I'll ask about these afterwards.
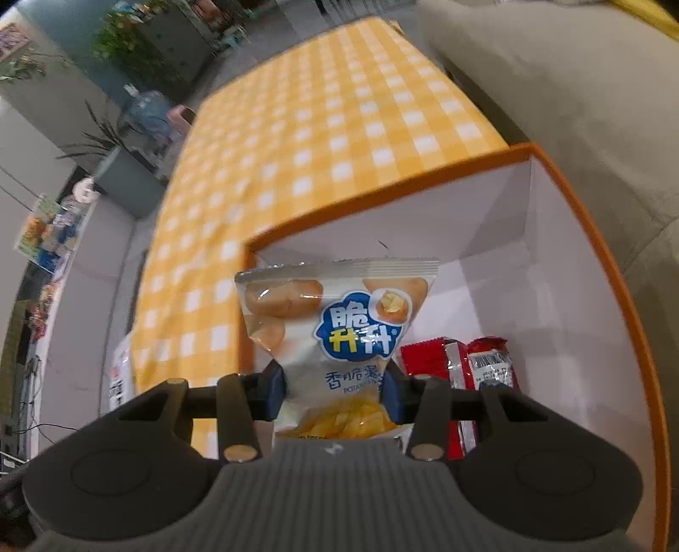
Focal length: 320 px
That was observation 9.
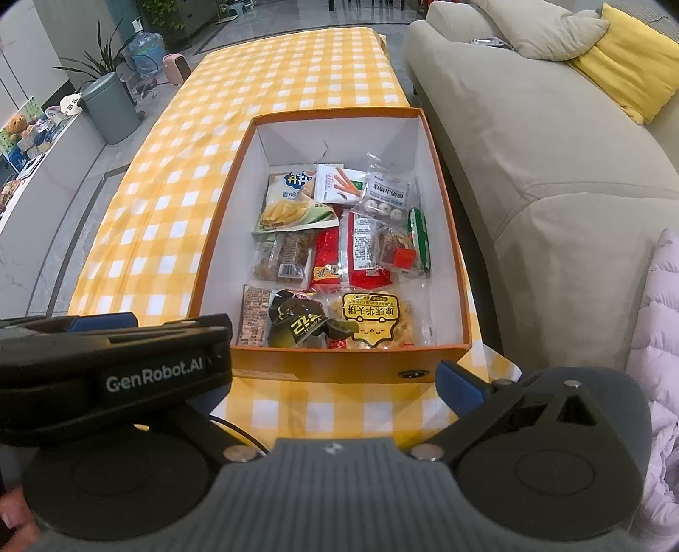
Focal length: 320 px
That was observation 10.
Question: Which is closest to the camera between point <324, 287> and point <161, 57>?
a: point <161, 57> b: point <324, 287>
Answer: b

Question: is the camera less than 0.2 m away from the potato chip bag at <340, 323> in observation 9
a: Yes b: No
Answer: a

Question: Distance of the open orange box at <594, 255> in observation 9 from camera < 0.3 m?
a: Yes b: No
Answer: a

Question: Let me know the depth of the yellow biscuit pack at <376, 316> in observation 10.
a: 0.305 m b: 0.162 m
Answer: a

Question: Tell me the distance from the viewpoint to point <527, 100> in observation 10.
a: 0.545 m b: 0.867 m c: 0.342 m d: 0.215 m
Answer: a

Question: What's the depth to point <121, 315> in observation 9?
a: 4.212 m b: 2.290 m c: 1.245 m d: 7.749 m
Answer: c

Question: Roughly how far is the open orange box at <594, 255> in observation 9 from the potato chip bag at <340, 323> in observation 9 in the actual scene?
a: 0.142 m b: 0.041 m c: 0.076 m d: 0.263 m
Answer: a

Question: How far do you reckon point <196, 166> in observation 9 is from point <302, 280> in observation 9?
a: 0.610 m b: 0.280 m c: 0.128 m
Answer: a

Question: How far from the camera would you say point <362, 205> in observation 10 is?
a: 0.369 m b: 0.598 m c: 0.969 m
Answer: a

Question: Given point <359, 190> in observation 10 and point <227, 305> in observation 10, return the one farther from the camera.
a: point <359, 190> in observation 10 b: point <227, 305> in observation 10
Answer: a

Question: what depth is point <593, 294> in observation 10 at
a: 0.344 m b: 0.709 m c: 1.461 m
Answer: a

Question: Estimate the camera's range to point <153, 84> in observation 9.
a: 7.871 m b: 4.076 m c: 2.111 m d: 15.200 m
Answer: c

